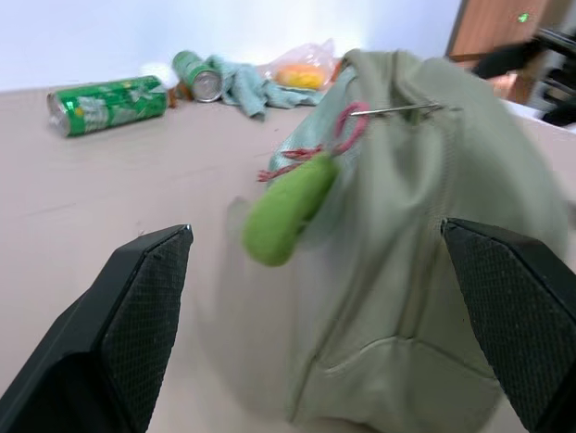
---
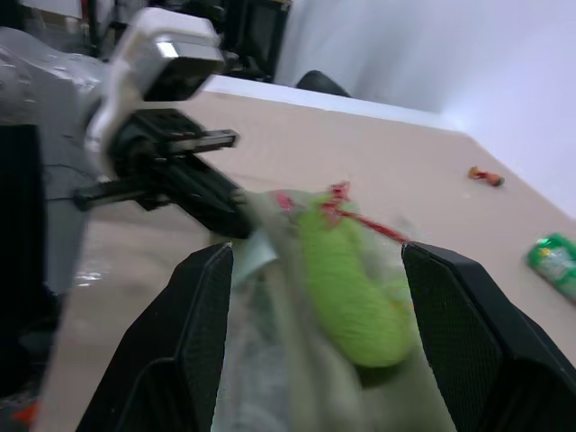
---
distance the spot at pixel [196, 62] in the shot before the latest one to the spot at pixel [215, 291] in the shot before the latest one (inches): 18.4
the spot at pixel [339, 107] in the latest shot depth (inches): 31.0
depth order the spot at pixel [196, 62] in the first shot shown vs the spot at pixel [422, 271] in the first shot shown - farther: spot at pixel [196, 62] in the first shot shown
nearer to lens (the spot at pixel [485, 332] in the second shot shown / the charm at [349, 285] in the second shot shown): spot at pixel [485, 332] in the second shot shown
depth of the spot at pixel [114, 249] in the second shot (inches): 12.7
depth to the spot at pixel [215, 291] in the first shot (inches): 10.4
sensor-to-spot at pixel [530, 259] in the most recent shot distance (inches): 18.4
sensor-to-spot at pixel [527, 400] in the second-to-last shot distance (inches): 2.7
